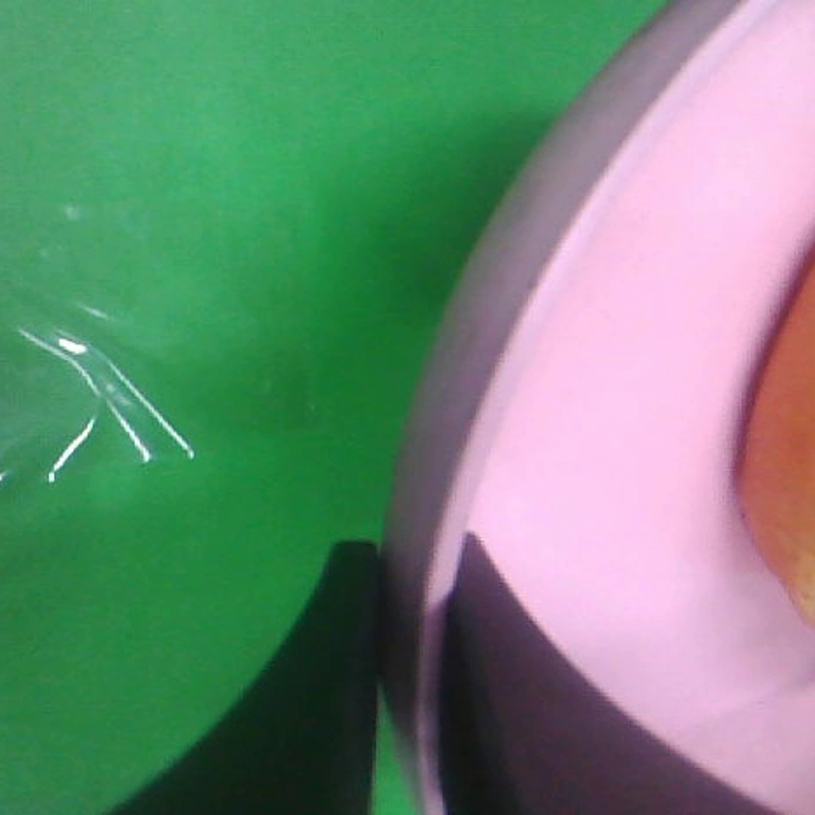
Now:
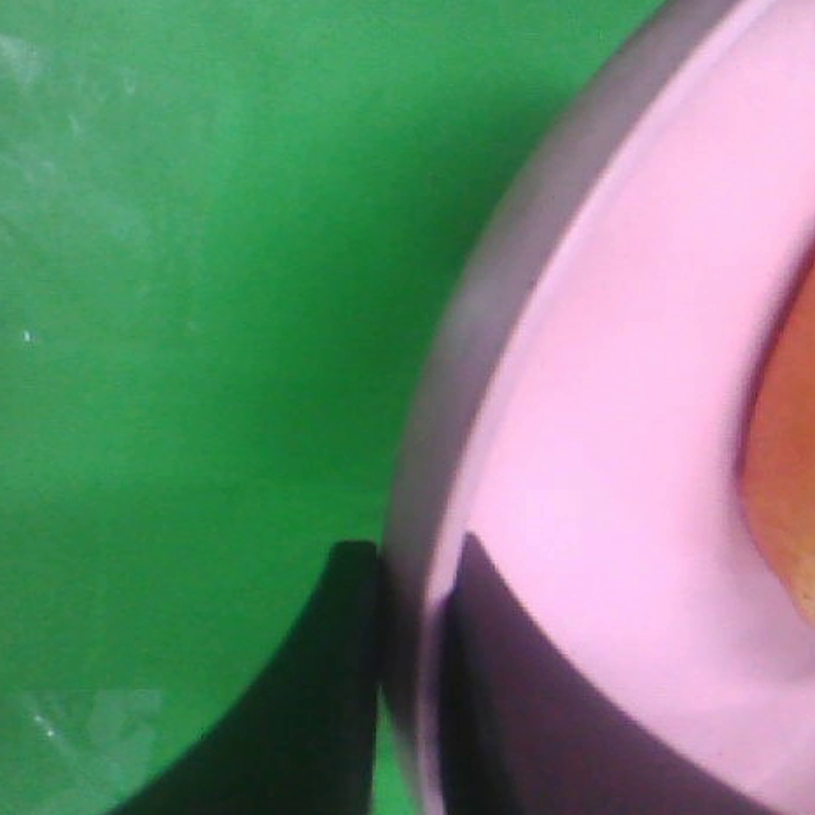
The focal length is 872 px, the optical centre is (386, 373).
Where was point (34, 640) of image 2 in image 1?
hidden
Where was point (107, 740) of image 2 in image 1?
hidden
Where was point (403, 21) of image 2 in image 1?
[449, 119]
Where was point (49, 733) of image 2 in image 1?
hidden
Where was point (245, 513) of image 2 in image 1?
hidden
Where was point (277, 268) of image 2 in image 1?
[384, 360]
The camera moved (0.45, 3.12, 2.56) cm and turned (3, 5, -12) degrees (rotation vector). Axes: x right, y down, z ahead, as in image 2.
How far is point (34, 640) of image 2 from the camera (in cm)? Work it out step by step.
In image 1: hidden, so can't triangulate
Estimated depth ~ 20.0 cm
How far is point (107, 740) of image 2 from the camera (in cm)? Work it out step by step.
In image 1: hidden, so can't triangulate
Estimated depth ~ 21.8 cm
